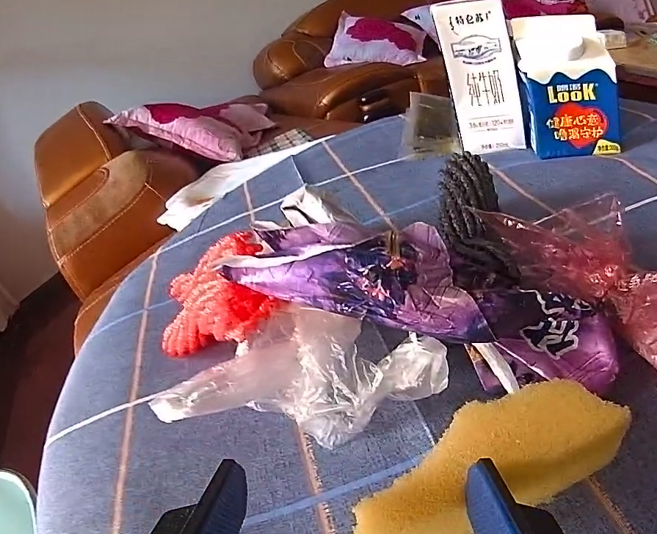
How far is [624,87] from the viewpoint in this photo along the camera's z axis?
1096mm

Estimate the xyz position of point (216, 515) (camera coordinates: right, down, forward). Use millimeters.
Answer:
(-26, 53, 87)

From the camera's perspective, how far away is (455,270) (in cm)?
14.6

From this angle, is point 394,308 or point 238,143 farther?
point 238,143

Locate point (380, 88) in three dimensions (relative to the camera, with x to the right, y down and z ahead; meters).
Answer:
(0.209, -0.775, 1.840)

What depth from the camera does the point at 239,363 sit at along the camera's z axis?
17.8 centimetres

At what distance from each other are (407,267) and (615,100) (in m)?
0.268

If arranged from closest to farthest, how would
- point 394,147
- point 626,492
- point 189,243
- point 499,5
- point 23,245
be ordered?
1. point 626,492
2. point 499,5
3. point 189,243
4. point 394,147
5. point 23,245

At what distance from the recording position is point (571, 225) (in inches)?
7.65

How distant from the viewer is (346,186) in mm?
365

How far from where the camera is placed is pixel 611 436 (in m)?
0.105

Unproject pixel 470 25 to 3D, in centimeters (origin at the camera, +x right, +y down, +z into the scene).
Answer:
(10.0, -18.7, 29.6)

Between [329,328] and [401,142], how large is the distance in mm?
282

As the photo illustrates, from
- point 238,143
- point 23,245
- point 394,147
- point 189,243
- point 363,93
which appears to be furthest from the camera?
point 23,245

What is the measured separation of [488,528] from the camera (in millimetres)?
87

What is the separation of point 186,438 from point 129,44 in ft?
8.495

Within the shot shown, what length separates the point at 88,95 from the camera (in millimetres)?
2131

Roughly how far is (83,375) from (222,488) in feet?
0.727

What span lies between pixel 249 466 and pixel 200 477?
0.023 m

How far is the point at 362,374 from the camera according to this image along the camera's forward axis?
0.530ft

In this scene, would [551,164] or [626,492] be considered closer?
[626,492]

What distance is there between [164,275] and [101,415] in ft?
0.442

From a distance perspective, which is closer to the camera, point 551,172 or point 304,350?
point 304,350
